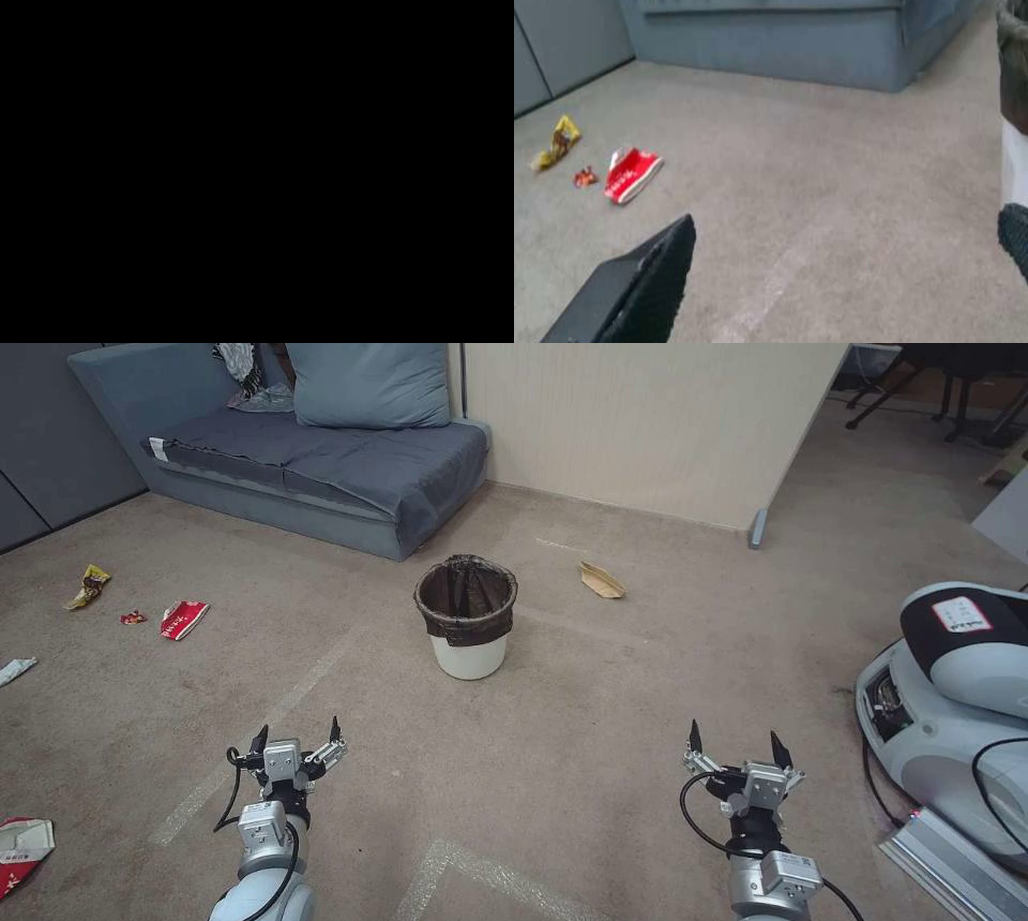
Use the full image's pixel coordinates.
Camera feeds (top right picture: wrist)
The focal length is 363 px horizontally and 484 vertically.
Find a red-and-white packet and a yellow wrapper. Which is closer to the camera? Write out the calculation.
Red-and-white packet: at (631, 174), depth ~ 84.6 cm
Yellow wrapper: at (556, 144), depth ~ 107.8 cm
Compare the depths: 84.6 < 107.8
Closer to the camera: red-and-white packet
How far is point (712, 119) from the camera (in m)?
1.05
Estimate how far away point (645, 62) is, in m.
1.69
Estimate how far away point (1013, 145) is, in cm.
47.7
